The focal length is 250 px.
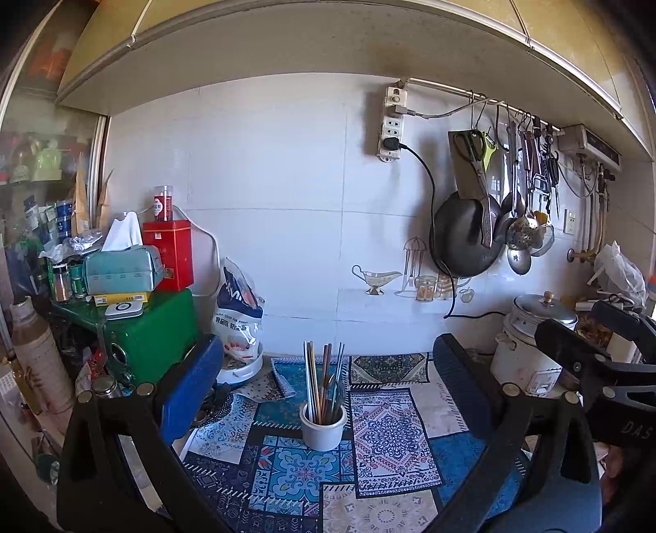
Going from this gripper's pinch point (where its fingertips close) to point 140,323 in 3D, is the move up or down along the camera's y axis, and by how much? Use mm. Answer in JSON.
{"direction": "down", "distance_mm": 91}

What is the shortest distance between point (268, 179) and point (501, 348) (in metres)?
0.802

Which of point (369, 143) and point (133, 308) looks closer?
point (133, 308)

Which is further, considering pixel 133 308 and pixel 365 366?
pixel 365 366

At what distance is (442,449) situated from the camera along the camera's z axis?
1.322 feet

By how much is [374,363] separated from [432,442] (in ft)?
1.003

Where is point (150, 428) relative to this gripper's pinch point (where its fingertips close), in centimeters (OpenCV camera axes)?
(-5.4, 1.6, -8.0)

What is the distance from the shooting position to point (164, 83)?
1.508ft

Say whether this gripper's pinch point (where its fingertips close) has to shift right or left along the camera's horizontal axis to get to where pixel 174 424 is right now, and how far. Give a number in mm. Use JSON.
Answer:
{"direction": "left", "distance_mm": 54}

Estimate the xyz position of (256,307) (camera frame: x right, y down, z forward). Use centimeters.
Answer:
(-16.2, 9.7, 54.8)

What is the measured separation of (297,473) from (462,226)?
0.650m

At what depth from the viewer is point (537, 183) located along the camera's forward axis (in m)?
0.490

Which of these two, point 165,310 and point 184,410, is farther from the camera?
point 165,310

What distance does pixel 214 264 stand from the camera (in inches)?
26.09

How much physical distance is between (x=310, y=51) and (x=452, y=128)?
0.416 meters

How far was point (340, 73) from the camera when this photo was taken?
532 millimetres

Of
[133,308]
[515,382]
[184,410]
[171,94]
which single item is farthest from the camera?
[171,94]

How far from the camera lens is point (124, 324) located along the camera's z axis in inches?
15.12

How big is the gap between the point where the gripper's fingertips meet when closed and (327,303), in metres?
0.553

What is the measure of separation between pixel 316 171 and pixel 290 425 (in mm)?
617

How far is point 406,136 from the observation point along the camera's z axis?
22.30 inches

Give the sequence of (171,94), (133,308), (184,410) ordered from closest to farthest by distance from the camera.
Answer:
(184,410), (133,308), (171,94)

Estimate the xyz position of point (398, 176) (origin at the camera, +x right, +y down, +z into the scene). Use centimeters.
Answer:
(17.7, -22.1, 59.5)

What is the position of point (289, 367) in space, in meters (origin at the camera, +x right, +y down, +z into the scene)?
(-0.115, 0.305, 0.697)

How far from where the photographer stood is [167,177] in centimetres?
60.8

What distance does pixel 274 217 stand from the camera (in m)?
0.631

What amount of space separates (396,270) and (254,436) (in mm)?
541
